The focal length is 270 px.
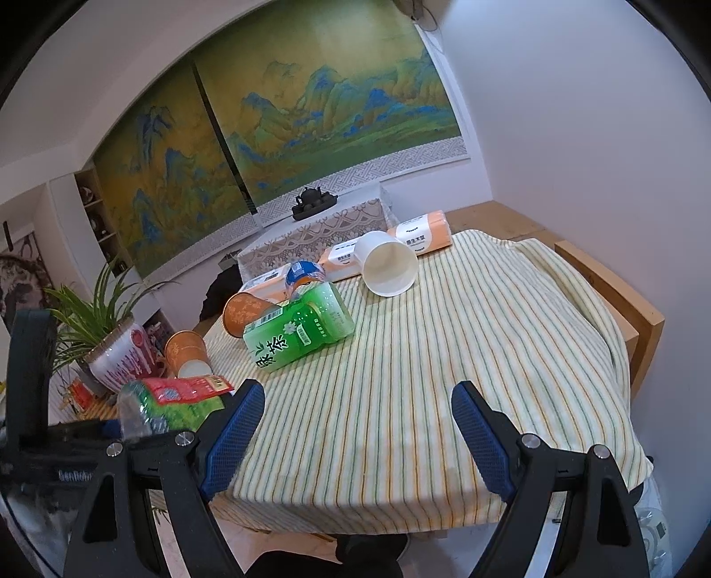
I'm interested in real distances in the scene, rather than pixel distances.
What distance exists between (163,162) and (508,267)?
7.817 ft

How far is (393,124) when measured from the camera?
1.427 m

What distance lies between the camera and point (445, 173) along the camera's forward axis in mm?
1563

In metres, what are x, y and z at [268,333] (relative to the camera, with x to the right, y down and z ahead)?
(-0.097, 0.029, 0.291)

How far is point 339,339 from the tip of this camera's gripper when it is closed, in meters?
0.195

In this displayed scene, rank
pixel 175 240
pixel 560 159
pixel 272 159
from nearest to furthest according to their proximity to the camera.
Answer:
1. pixel 560 159
2. pixel 272 159
3. pixel 175 240

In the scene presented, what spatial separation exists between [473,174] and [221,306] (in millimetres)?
1843

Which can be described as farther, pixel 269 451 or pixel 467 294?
pixel 467 294

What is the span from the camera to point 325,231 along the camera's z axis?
3.663 ft

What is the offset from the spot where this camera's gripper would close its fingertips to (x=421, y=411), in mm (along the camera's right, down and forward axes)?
(49, 44, 70)

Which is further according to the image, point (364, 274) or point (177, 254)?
point (177, 254)

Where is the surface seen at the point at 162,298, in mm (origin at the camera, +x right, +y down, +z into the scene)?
(-1913, -91, 2216)

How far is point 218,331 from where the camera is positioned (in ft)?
1.640

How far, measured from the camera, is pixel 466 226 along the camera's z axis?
1367 mm

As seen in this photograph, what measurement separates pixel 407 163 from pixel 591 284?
1.560 meters

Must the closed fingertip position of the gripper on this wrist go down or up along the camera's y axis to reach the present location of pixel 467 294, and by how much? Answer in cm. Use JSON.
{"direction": "up", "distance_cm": 5.1}

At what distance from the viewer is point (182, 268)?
202.6cm

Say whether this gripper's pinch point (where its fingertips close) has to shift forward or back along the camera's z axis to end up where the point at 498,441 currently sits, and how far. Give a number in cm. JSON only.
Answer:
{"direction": "back", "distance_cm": 6.6}

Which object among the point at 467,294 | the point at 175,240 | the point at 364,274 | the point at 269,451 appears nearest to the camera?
the point at 269,451

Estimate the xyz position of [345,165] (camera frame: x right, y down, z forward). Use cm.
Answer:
(-7.5, -90.9, 159.6)

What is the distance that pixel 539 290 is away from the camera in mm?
257

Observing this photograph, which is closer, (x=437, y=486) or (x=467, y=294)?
(x=437, y=486)

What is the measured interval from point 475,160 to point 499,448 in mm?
1890

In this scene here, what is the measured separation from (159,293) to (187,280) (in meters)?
0.461

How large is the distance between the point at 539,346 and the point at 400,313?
16.8cm

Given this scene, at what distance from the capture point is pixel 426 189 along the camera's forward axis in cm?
163.4

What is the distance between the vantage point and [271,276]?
0.502 metres
